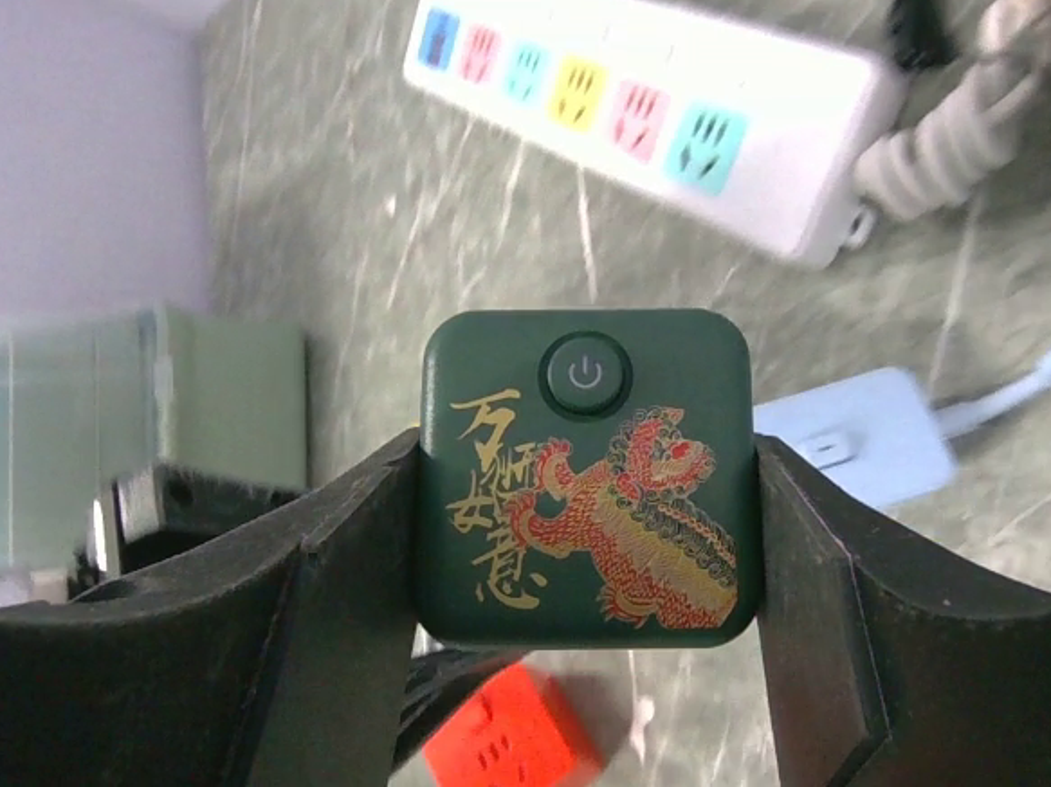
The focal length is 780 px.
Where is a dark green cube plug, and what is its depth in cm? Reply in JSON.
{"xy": [588, 515], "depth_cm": 12.5}
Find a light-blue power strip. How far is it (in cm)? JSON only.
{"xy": [859, 422], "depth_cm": 25.9}
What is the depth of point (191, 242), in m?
0.772
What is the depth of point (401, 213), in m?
0.524
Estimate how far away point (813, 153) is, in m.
0.286
